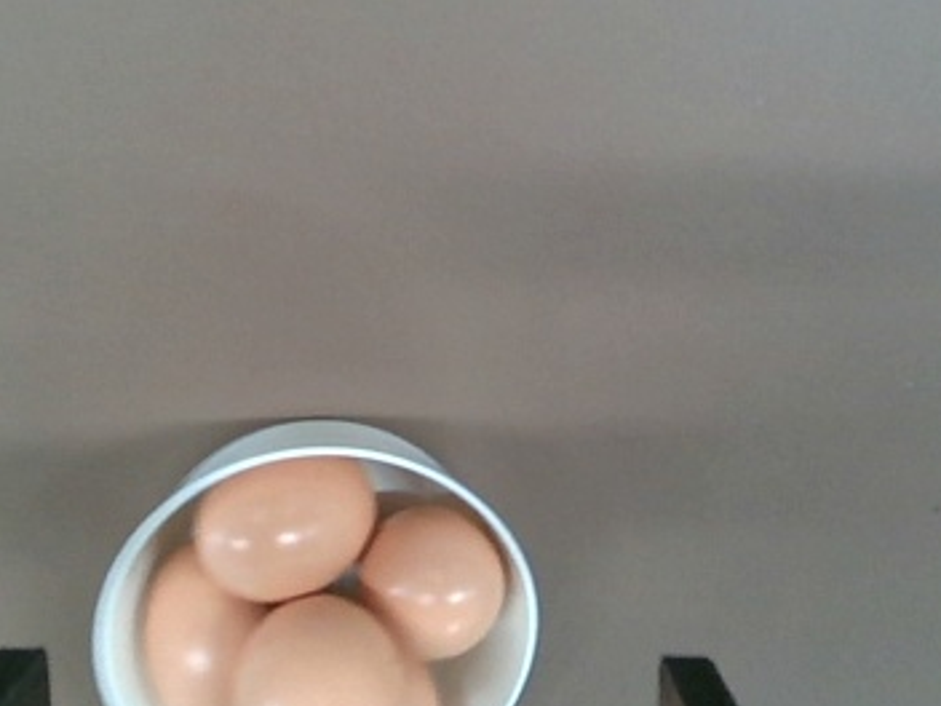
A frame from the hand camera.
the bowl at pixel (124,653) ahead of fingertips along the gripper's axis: 4.5 inches
